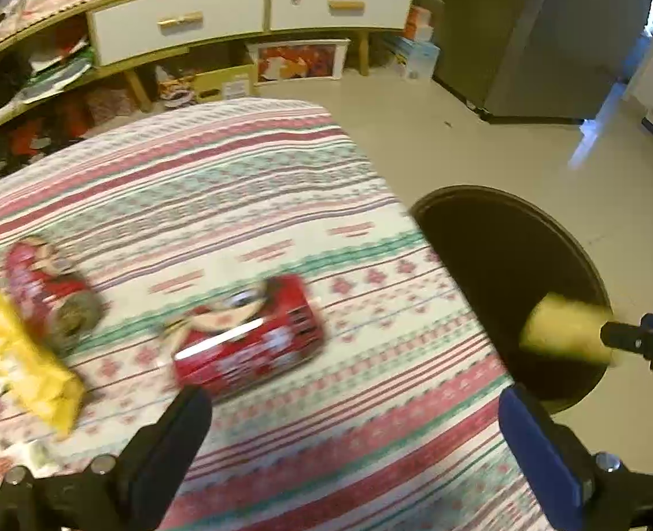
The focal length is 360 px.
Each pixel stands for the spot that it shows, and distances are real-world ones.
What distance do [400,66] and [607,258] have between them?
97.8 centimetres

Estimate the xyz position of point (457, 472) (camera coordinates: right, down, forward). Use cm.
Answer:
(7.7, 12.4, 17.6)

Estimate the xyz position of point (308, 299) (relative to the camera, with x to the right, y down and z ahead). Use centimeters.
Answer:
(-0.9, 1.7, 18.4)

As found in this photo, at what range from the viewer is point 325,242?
269 mm

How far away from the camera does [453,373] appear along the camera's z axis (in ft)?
0.72

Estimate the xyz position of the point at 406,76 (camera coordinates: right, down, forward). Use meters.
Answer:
(0.289, -0.718, 1.182)

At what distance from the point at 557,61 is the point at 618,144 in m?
0.80

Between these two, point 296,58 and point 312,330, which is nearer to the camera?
point 312,330

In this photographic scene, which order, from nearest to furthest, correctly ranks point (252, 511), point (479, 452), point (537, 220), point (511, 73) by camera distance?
point (252, 511) → point (479, 452) → point (537, 220) → point (511, 73)

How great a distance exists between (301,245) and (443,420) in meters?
0.16

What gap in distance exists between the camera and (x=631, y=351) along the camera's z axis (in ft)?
0.55

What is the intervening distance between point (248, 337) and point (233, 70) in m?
0.94

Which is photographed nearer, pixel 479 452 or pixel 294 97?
pixel 479 452

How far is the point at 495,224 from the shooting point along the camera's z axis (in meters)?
0.40

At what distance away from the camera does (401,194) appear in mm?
790

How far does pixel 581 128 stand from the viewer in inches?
50.39

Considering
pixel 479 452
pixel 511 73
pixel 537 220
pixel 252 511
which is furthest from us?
pixel 511 73

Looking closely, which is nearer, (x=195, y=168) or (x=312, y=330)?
(x=312, y=330)

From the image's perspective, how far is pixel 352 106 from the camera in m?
1.01

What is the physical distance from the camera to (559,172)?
37.92 inches

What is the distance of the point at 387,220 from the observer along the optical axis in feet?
0.98

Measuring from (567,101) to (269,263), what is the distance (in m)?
1.50

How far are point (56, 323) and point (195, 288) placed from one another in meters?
0.10
